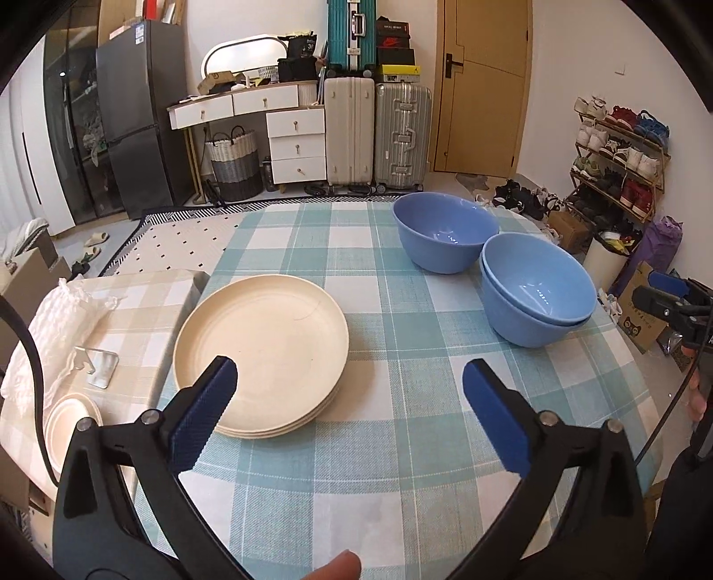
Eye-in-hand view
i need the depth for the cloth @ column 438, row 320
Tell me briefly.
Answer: It's 41.7cm away.
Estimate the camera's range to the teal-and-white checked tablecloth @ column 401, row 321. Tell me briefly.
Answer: Its depth is about 41.7cm.
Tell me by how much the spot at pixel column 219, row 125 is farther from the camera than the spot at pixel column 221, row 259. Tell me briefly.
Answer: That's about 142.4cm.
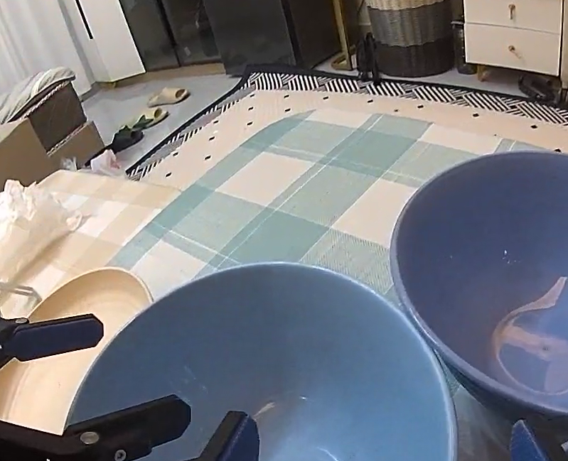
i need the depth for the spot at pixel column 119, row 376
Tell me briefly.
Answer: It's 21.0cm away.
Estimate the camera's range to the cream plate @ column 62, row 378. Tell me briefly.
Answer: Its depth is about 33.5cm.
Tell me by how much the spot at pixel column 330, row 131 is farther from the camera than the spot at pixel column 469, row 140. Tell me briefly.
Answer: That's about 8.2cm.
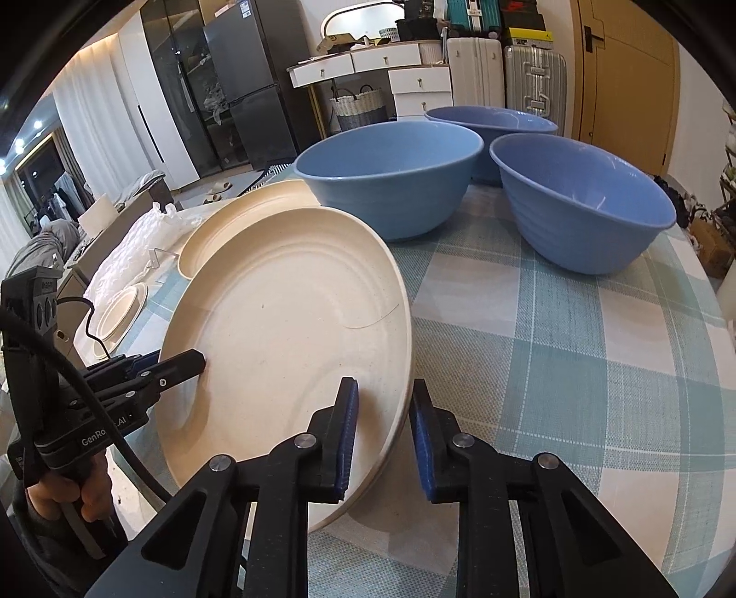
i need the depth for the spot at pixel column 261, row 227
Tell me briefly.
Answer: It's 19.0cm away.
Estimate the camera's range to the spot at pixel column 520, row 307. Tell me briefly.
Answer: Its depth is about 19.6cm.
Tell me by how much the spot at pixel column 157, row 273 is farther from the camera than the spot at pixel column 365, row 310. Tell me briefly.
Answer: That's about 38.8cm.
